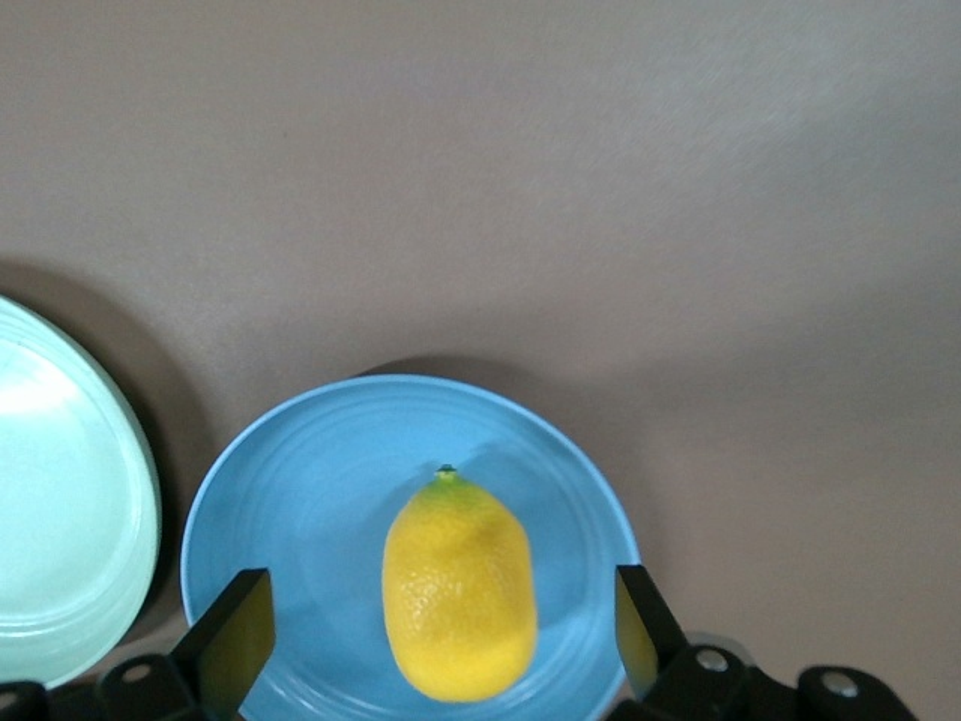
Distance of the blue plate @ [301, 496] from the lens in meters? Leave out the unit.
0.249
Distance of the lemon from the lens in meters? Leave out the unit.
0.200
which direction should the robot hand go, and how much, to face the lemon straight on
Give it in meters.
0.002 right and 0.027 down
